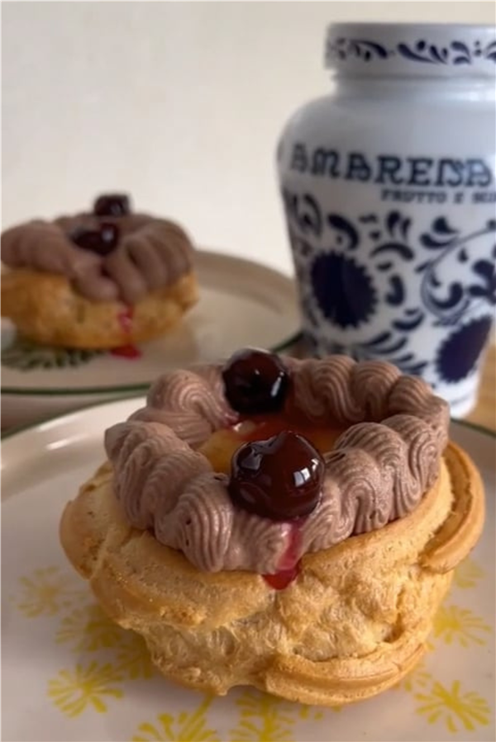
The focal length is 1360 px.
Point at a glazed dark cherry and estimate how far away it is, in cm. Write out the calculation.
Location: (277, 477)
Edge pixels: (229, 484), (324, 470)
Size in the image = √((324 − 229)² + (484 − 470)²) = 96 px
Physical size ≈ 2.0 cm
Distance = focal length × physical size / size in the image = 1360 × 2.0 / 96 = 28.3 cm
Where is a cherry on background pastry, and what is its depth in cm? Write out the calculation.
Location: (97, 238)
Edge pixels: (69, 237), (118, 239)
Size in the image = √((118 − 69)² + (239 − 237)²) = 49 px
Physical size ≈ 1.8 cm
Distance = focal length × physical size / size in the image = 1360 × 1.8 / 49 = 50.0 cm
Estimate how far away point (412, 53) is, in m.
0.409
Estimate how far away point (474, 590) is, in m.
0.348
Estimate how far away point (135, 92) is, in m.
0.689
